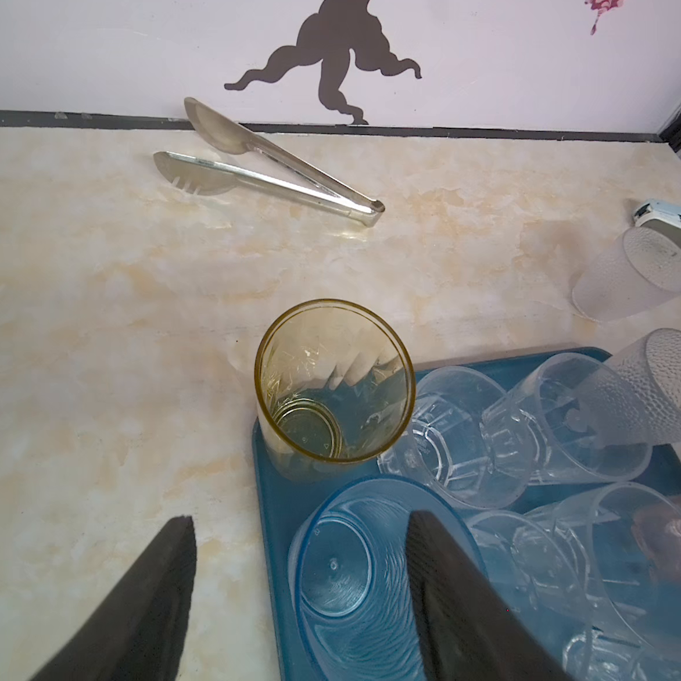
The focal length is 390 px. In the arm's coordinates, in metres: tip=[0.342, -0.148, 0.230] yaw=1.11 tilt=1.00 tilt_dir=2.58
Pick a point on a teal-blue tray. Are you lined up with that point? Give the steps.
Teal-blue tray: at (266, 508)
Where the gripper would land, going straight down: (250, 553)
Offset right in the picture ≈ 0.010 m
Offset up in the picture ≈ 0.027 m
Picture right, in the arm's axes = (cos(yaw), sin(yaw)) = (cos(1.11), sin(1.11)) = (0.445, 0.896)
Picture up, in the arm's axes = (-sin(yaw), cos(yaw)) = (-0.896, 0.445)
Move = offset right × picture right + offset up × picture up = 0.010 × (0.445, 0.896) + 0.027 × (-0.896, 0.445) = (-0.020, 0.021) m
New position = tip + move = (0.342, -0.148) + (-0.020, 0.021) = (0.322, -0.127) m
Length of the move = √((-0.020)² + 0.021²) = 0.029 m
Lined up (within 0.02 m)? 0.029 ≥ 0.02, so no
